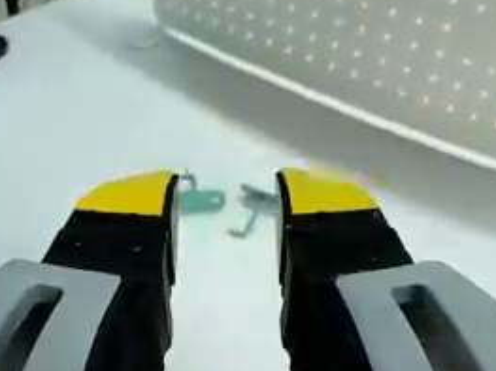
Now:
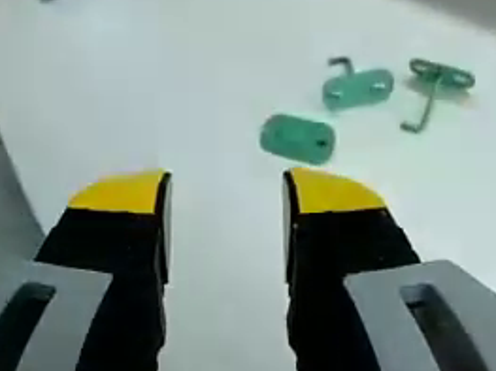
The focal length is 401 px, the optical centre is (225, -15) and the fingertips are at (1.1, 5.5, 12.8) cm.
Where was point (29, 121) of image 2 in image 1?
out of view
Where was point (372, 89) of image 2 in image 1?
[209, 203]
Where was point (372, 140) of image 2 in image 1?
[205, 241]
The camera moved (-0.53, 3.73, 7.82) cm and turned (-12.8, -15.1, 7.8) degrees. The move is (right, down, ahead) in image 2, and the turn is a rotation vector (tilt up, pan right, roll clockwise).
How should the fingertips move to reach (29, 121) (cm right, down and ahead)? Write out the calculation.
Match in image 1: out of view, so can't triangulate
Depth ≈ 28.1 cm
Right of the camera ≈ -15.8 cm
Down from the camera ≈ 10.9 cm
Offset = (right, down, depth) - fingertips = (-15.8, 10.9, 28.1) - (1.1, 5.5, 12.8) = (-16.9, 5.4, 15.3) cm
Between the fingers? no
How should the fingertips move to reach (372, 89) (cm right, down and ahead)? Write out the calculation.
Match in image 1: (209, 203)
Lens distortion: too large to triangulate
Depth ≈ 22.0 cm
Right of the camera ≈ 8.7 cm
Down from the camera ≈ 6.1 cm
Offset = (right, down, depth) - fingertips = (8.7, 6.1, 22.0) - (1.1, 5.5, 12.8) = (7.6, 0.6, 9.2) cm
Between the fingers? no
